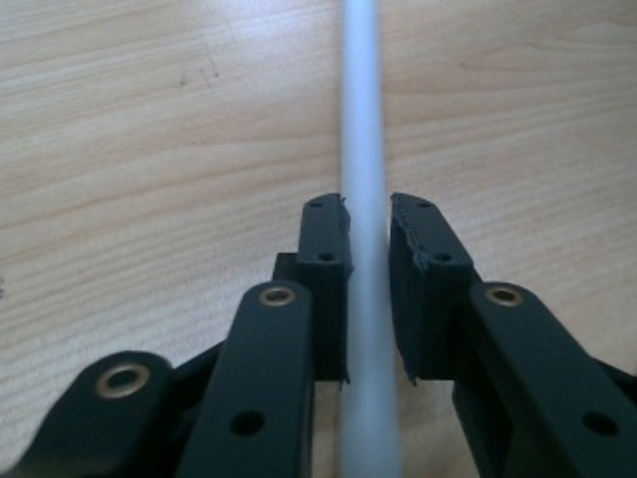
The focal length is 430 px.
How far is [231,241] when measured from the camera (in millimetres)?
117

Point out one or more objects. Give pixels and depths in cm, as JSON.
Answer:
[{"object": "thin white stick", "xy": [361, 200], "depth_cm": 10.4}]

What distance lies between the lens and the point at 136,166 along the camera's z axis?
12.8 cm

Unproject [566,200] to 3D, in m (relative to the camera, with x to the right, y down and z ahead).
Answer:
(0.071, -0.011, 0.120)

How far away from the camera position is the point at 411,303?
0.274ft

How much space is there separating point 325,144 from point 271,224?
0.099ft

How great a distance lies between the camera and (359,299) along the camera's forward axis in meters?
0.094

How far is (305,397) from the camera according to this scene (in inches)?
2.20

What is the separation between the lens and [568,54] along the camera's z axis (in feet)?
0.474

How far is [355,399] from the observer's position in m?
0.085

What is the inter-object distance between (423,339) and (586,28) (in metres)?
0.141

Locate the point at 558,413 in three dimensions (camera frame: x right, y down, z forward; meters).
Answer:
(0.029, 0.021, 0.050)

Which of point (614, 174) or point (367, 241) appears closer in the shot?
point (367, 241)

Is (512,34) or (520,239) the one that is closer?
(520,239)

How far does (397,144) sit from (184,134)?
64mm

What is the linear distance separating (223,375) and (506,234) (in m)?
0.088

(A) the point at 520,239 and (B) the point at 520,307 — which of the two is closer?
(B) the point at 520,307

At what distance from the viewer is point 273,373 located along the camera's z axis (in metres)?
0.059
